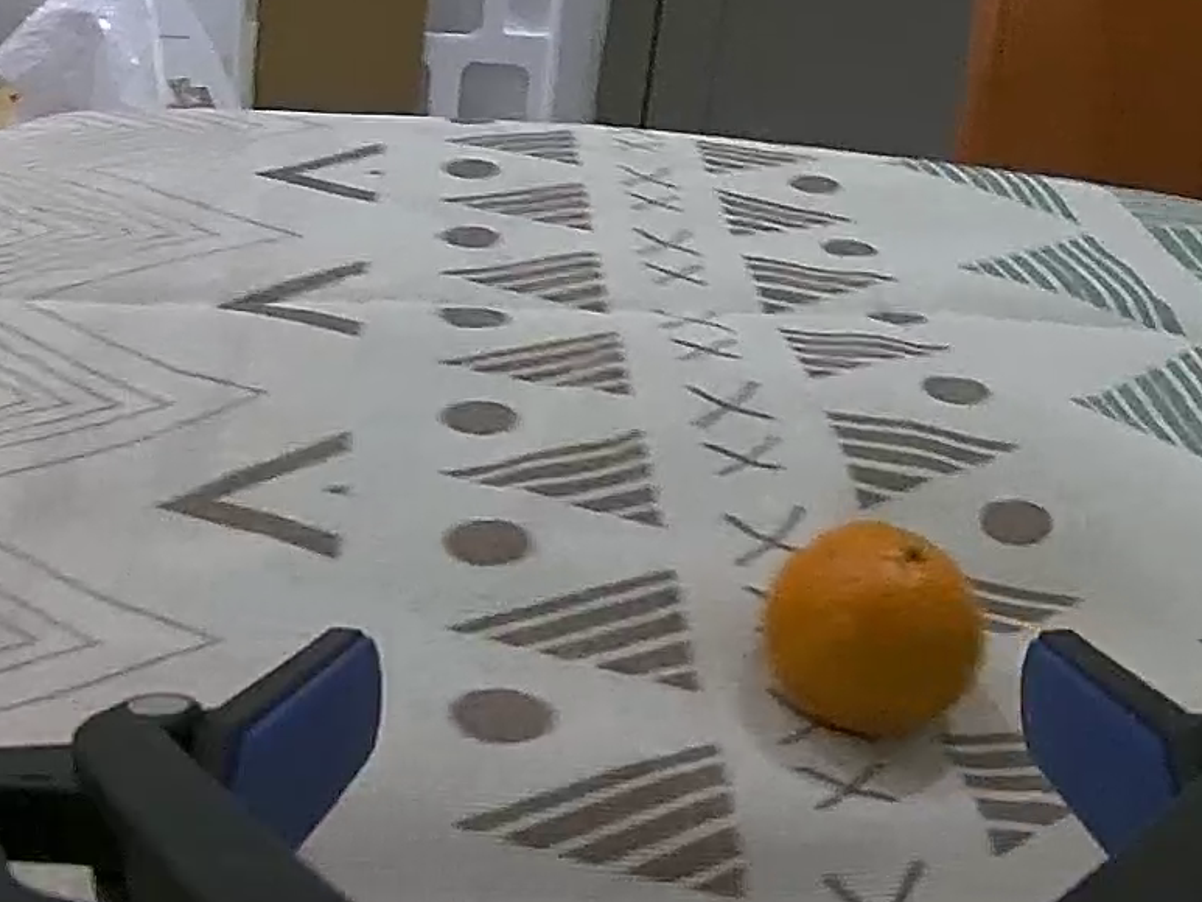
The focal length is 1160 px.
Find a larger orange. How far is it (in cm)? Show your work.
Location: (876, 629)
Endpoints: (767, 592), (977, 671)
Apparent size = sqrt((977 - 767)^2 + (671 - 592)^2) = 224 px
Actual size: about 4.4 cm
Distance from the camera = focal length * actual size / apparent size = 1160 * 4.4 / 224 = 22.8 cm
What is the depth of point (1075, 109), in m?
0.644
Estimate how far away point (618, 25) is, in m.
1.606
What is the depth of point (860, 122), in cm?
171.8
